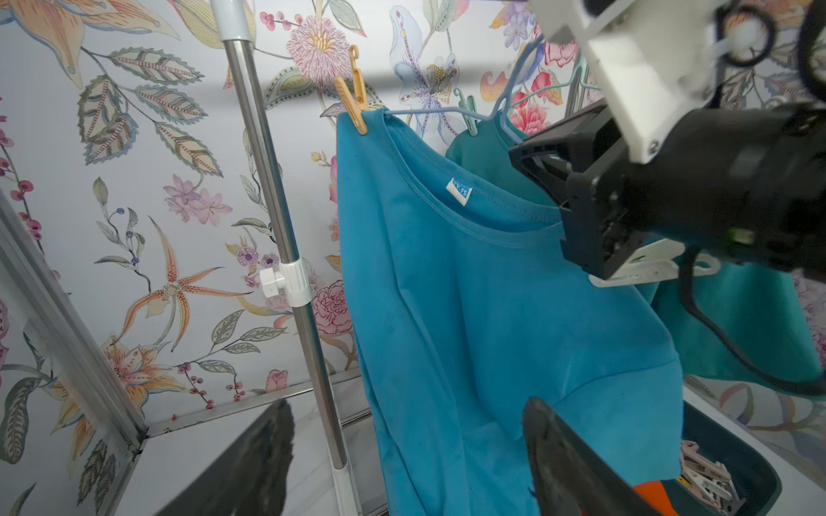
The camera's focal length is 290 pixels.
**Question:** To centre the white clothespin at (652, 267), which direction would be productive to pan, right or left?
**Answer:** right

**Question:** Suppose the rack post at (287, 250) stays put and the white clothespin at (652, 267) gets nudged away from it. Seen from the camera, does the white clothespin at (652, 267) slide left or right?
**Answer:** right

**Question:** At a constant speed, which of the white clothespin at (652, 267) or the rack post at (287, 250) would the camera reach later if heading straight for it?
**Answer:** the rack post

